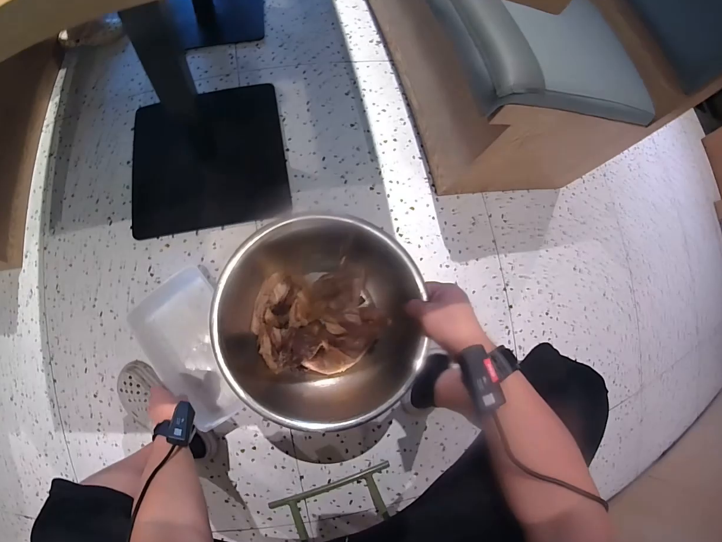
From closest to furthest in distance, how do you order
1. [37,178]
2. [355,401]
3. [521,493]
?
[521,493]
[355,401]
[37,178]

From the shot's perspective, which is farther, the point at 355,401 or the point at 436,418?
the point at 436,418

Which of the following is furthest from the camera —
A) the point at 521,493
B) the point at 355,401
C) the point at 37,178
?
the point at 37,178

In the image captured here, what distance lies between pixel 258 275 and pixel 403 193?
46.8 centimetres

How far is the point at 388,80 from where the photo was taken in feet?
3.047

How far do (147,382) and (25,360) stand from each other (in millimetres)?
404

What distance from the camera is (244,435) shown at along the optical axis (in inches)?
27.95

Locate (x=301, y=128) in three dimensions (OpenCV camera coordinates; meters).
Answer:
(-0.141, -0.359, 0.858)

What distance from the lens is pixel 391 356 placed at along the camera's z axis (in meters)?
0.559

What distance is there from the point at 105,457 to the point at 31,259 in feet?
1.811

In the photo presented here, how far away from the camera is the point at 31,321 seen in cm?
62.9

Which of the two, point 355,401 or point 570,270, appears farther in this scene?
point 570,270

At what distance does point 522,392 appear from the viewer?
0.348 m

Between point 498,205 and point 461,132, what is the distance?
25.8cm

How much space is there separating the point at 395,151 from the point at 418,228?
209mm

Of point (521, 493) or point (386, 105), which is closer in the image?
point (521, 493)

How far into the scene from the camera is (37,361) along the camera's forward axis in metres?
0.619

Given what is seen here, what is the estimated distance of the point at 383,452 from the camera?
0.768 m

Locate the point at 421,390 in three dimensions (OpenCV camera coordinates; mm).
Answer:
(141, 265, 776)

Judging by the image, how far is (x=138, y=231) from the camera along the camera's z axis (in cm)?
73.6

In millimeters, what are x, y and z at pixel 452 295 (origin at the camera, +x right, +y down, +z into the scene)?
(117, 30, 450)

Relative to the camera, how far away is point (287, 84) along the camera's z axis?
2.862ft

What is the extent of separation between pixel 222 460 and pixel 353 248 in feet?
1.828
